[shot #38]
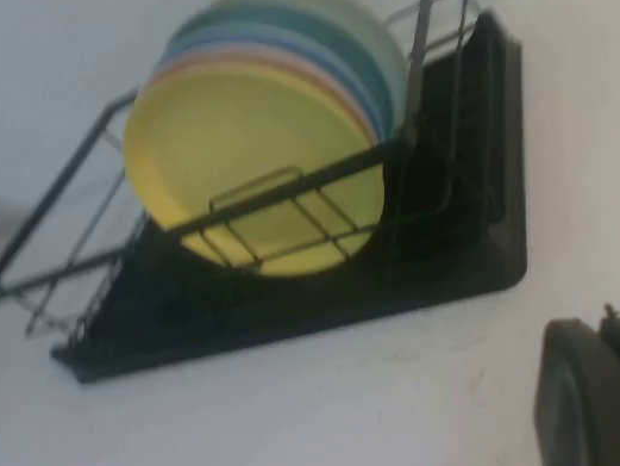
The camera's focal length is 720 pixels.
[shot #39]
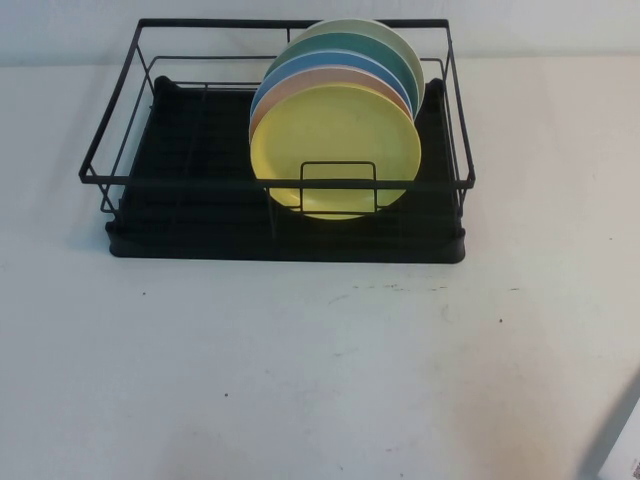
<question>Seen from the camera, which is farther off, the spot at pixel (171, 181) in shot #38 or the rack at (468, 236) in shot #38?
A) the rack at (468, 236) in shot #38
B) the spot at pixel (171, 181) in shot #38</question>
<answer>B) the spot at pixel (171, 181) in shot #38</answer>
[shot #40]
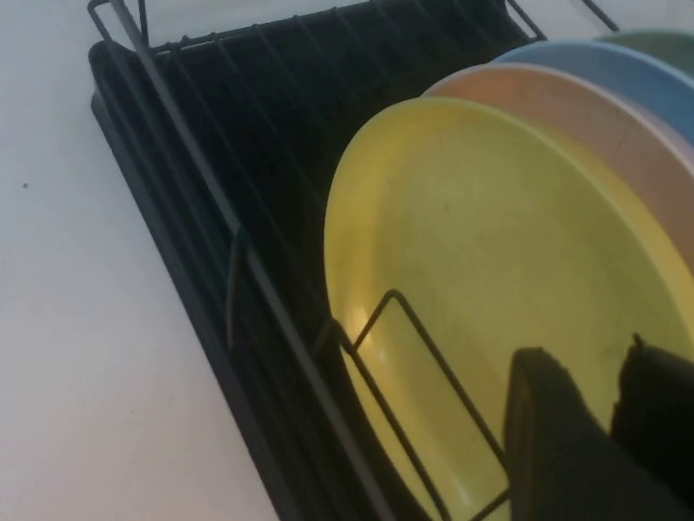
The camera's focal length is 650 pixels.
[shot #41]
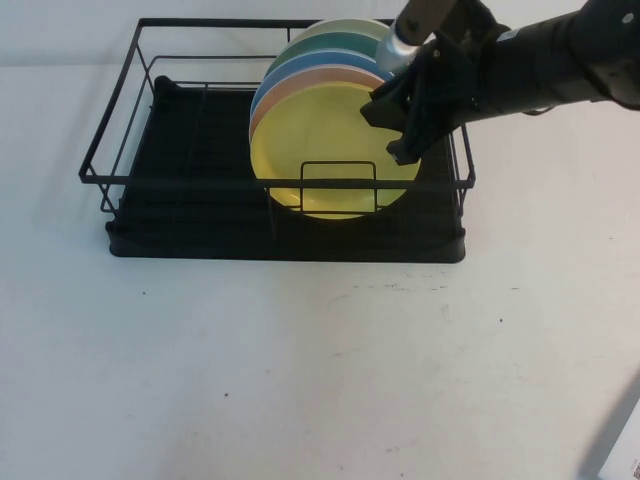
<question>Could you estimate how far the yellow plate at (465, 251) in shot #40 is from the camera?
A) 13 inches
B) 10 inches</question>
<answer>B) 10 inches</answer>
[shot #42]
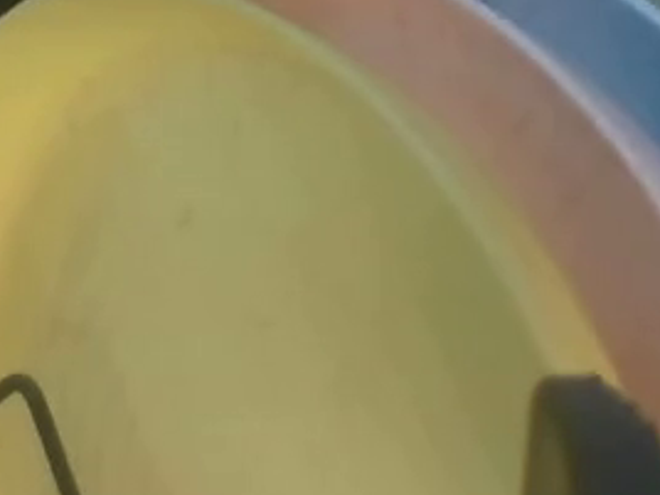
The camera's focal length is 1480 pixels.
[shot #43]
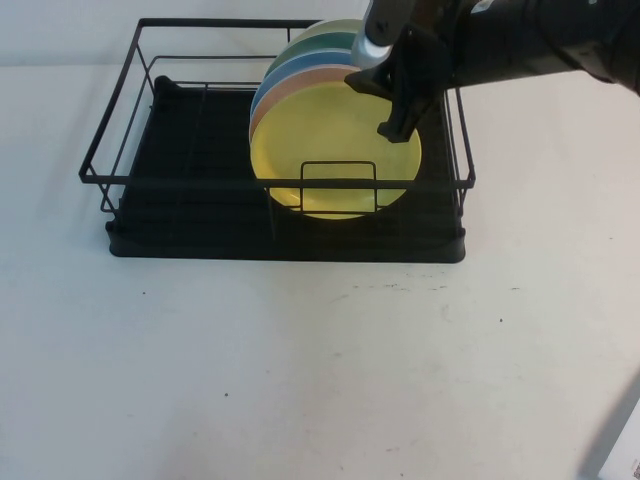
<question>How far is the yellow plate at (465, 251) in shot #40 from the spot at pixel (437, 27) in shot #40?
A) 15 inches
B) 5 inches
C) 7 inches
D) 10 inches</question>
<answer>D) 10 inches</answer>
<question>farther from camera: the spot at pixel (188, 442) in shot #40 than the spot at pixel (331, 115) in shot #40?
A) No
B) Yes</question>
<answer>A) No</answer>
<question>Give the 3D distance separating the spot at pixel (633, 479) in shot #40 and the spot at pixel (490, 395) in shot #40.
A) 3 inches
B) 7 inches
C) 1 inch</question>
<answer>B) 7 inches</answer>
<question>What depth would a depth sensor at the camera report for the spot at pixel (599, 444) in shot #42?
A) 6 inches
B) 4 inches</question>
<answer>B) 4 inches</answer>
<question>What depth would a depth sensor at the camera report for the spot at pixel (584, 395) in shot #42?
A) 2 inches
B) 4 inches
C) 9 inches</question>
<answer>B) 4 inches</answer>
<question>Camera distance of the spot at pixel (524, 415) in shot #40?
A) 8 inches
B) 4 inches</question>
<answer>B) 4 inches</answer>
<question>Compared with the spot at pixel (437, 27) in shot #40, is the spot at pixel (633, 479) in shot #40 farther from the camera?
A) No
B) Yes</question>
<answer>A) No</answer>
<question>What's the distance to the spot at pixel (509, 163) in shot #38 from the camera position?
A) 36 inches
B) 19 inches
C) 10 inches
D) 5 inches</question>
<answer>B) 19 inches</answer>
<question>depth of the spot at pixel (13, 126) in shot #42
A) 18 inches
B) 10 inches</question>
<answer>B) 10 inches</answer>
